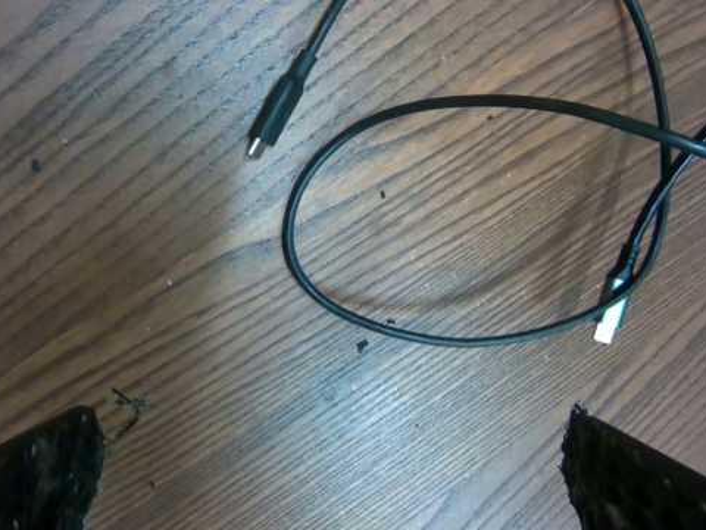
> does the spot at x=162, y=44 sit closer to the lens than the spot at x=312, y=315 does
yes
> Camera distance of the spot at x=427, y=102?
7.5 inches
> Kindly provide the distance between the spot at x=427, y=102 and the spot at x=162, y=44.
3.9 inches
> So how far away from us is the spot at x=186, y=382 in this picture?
7.3 inches
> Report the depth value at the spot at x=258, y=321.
7.4 inches
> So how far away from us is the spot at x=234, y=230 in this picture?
7.0 inches
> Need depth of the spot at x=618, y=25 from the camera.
8.2 inches
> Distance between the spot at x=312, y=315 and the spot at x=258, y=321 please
0.9 inches
